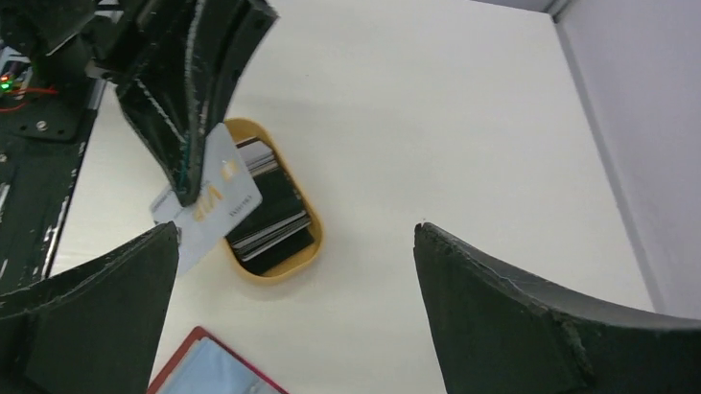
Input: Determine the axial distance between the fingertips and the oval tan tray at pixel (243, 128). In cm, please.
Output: Around 27.5cm forward.
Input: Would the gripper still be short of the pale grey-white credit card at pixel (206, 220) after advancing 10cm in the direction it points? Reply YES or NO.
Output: NO
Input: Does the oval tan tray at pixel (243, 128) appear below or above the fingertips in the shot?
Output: In the shot, the oval tan tray at pixel (243, 128) is above the fingertips.
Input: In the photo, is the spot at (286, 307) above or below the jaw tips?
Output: In the photo, the spot at (286, 307) is below the jaw tips.
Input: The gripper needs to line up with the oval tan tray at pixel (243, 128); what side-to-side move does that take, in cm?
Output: 6.4cm left, roughly.
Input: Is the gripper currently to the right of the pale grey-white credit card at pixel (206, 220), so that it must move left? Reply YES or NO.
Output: YES
